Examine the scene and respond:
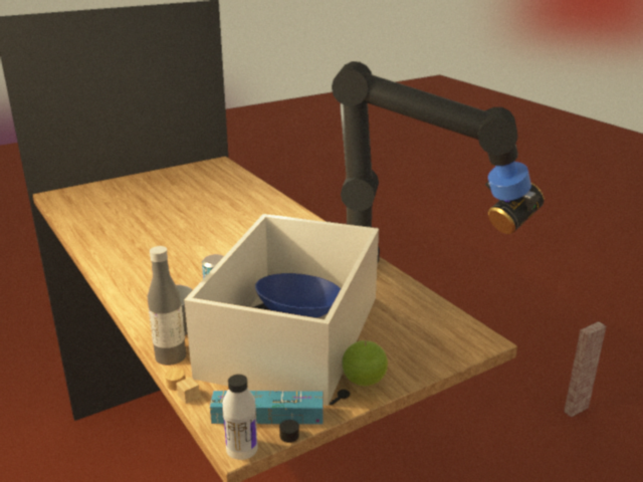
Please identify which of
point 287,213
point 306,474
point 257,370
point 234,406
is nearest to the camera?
point 234,406

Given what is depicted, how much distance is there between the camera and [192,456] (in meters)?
2.292

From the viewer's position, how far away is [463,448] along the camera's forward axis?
2328 millimetres

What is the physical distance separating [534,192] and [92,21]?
1.315 metres

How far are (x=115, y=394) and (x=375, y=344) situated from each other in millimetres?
1549

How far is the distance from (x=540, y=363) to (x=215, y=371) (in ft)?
6.104

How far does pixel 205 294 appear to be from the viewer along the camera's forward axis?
1259mm

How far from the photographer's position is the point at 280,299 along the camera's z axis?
4.777 ft

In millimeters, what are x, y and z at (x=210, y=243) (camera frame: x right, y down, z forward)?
(-285, 6, 1775)

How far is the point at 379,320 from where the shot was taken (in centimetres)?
145.1

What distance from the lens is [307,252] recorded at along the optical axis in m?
1.523

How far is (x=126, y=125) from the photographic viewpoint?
2141 mm

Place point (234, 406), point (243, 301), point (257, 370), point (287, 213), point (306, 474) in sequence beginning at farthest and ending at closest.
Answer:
point (306, 474) → point (287, 213) → point (243, 301) → point (257, 370) → point (234, 406)

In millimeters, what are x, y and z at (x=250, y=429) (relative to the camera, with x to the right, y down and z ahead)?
(-110, 292, 1074)

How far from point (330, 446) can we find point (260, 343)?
1.262 meters

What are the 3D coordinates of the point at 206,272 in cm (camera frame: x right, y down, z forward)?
(-23.3, 6.4, 140.0)

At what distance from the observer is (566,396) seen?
2573 millimetres

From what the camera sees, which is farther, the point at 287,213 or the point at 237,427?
the point at 287,213

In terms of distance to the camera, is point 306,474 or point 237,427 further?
point 306,474

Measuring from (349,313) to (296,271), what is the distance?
0.985ft

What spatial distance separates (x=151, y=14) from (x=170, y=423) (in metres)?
1.370

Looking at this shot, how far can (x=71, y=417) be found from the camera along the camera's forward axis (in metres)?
2.464

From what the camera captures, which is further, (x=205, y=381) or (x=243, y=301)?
(x=243, y=301)
